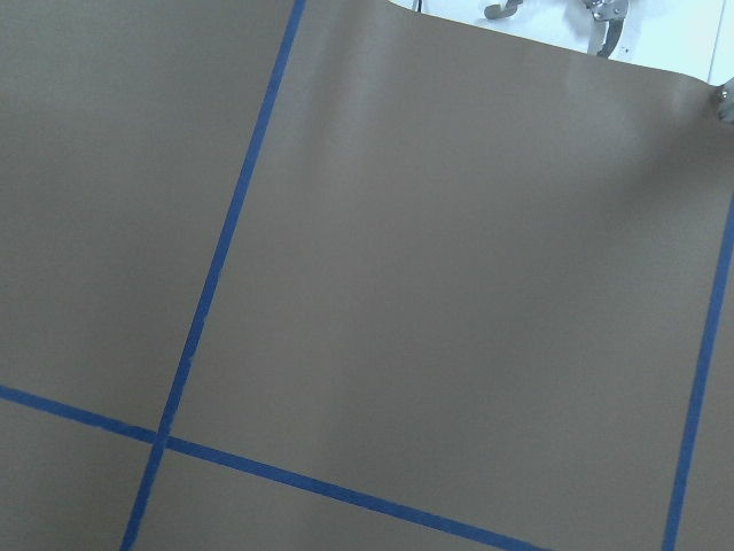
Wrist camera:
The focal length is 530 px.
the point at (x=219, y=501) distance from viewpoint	414mm
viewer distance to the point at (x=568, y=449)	415mm
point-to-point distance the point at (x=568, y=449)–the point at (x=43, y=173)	486mm
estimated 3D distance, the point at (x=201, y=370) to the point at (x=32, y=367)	137mm
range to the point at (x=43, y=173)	450mm
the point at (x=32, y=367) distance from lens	430mm
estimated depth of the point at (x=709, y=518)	406mm
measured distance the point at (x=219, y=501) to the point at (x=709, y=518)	377mm
